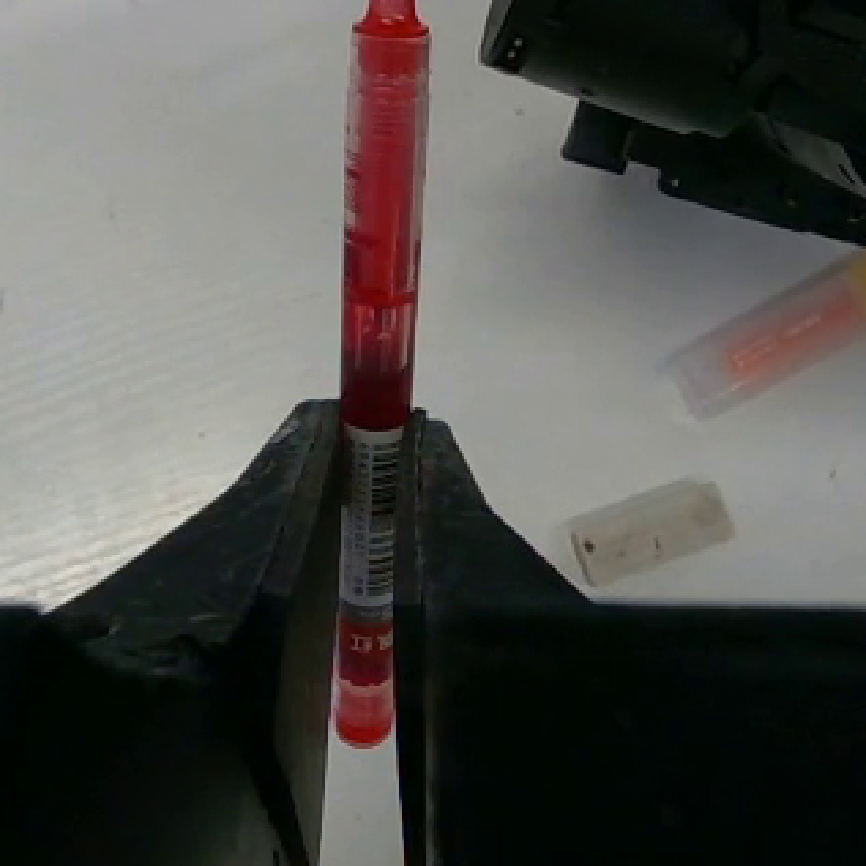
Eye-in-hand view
Question: the white eraser at <673, 523>, width
In inches, please. Return JSON.
Answer: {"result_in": 1.0}

Question: length the white eraser at <673, 523> please
In inches, please. Return JSON.
Answer: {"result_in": 2.2}

Question: Could you tell me how far apart the red pen at <389, 88> and the white eraser at <673, 523> really are (inches)? Return JSON.
Answer: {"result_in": 11.3}

Question: Order the white eraser at <673, 523> and the red pen by distance to the camera: which is closest? Return JSON.
Answer: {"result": "red pen"}

